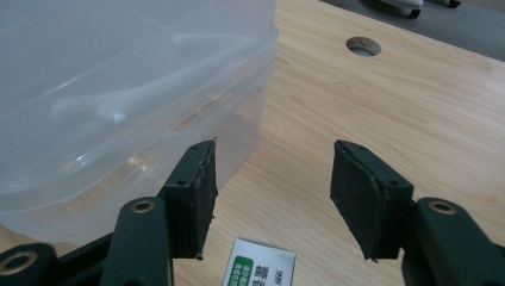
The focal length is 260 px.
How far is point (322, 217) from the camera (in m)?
0.22
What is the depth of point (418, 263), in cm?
6.4
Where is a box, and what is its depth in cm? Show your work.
Location: (262, 262)
Endpoints: (228, 261), (292, 271)
Size in the image = sqrt((292 - 228)^2 + (271 - 261)^2) = 65 px
Actual size: about 2.6 cm
Distance from the camera = focal length * actual size / size in the image = 260 * 2.6 / 65 = 10.4 cm
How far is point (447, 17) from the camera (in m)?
1.58
